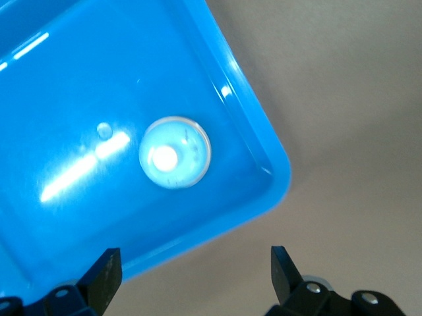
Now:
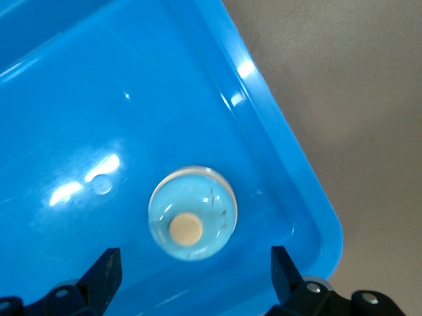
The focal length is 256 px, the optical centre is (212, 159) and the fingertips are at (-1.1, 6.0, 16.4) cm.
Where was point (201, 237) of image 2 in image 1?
[178, 166]
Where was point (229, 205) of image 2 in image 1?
[200, 143]
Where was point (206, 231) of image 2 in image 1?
[182, 162]
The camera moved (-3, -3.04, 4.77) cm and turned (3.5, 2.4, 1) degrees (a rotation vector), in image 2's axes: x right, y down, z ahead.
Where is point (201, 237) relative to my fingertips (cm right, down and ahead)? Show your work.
Same point in image 1: (178, 166)
Lens distortion: small
Corrected for the turn = (178, 166) rotated by (-3.5, -2.4, -1) degrees = (167, 182)
Disparity in y = 182 - 237 = -55 px
Pixels from centre = 182 - 159 = 23 px
Depth = (focal length * move down - pixels from centre * move ahead) / disparity = (256 * (-3.04) - 23 * 4.77) / (-55) = (-778.24 - 109.71) / (-55) = -887.95 / (-55) = 16.1 cm
Right of the camera = (x - centre x) * depth / focal length = (201 - 212) * 16.1 / 256 = -0.7 cm
Down from the camera = (y - centre y) * depth / focal length = (237 - 159) * 16.1 / 256 = 4.9 cm
From the fingertips = (right, down, depth) - fingertips = (-0.7, 4.9, 16.1) - (-1.1, 6.0, 16.4) = (0.4, -1.1, -0.3) cm
Would closing now pinch that exact spot? maybe
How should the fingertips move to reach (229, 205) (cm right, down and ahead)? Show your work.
Same point in image 1: (200, 143)
Lens distortion: small
Corrected for the turn = (200, 143) rotated by (-3.5, -2.4, -1) degrees = (189, 159)
Disparity in y = 159 - 205 = -46 px
Pixels from centre = 159 - 159 = 0 px
Depth = (focal length * move down - pixels from centre * move ahead) / disparity = (256 * (-3.04) - 0 * 4.77) / (-46) = (-778.24 - 0) / (-46) = -778.24 / (-46) = 16.9 cm
Right of the camera = (x - centre x) * depth / focal length = (229 - 212) * 16.9 / 256 = 1.1 cm
Down from the camera = (y - centre y) * depth / focal length = (205 - 159) * 16.9 / 256 = 3.0 cm
From the fingertips = (right, down, depth) - fingertips = (1.1, 3.0, 16.9) - (-1.1, 6.0, 16.4) = (2.2, -3.0, 0.5) cm
Would closing now pinch that exact spot? no
